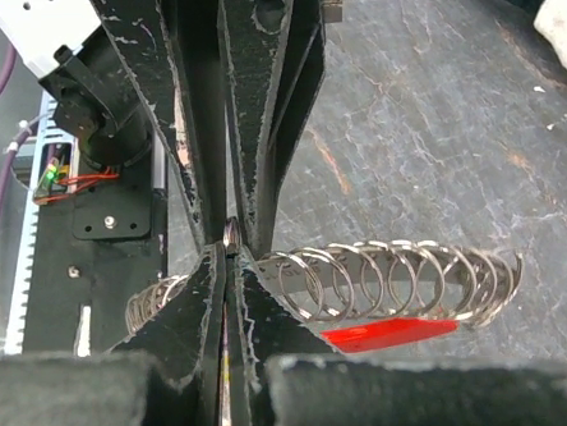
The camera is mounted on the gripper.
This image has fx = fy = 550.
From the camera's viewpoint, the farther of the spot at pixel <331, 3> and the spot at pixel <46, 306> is the spot at pixel <46, 306>.
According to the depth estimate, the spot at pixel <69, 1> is 37.6 cm from the camera.
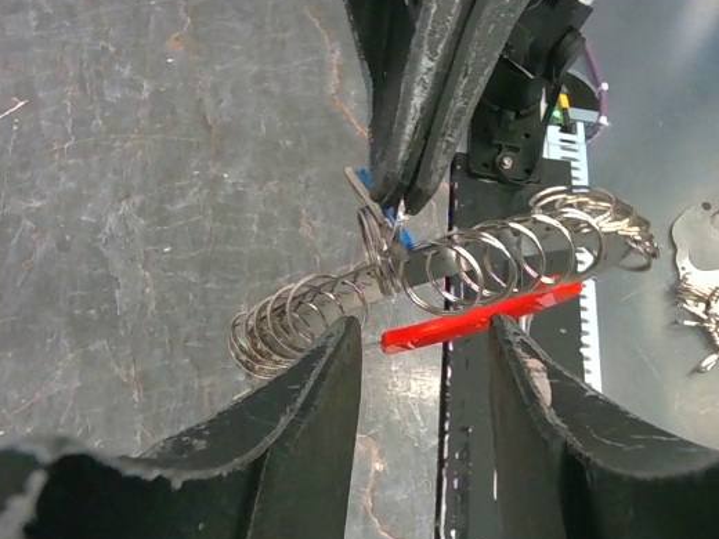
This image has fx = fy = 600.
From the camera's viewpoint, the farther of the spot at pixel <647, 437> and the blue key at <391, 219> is the blue key at <391, 219>.
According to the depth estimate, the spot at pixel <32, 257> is 48.1 cm from the camera.
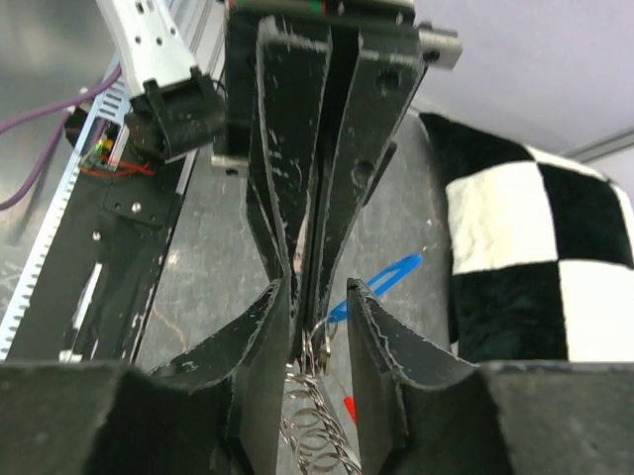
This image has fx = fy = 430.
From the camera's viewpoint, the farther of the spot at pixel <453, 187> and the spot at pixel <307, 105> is the spot at pixel <453, 187>.
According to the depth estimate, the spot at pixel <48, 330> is 43.8 cm from the camera.
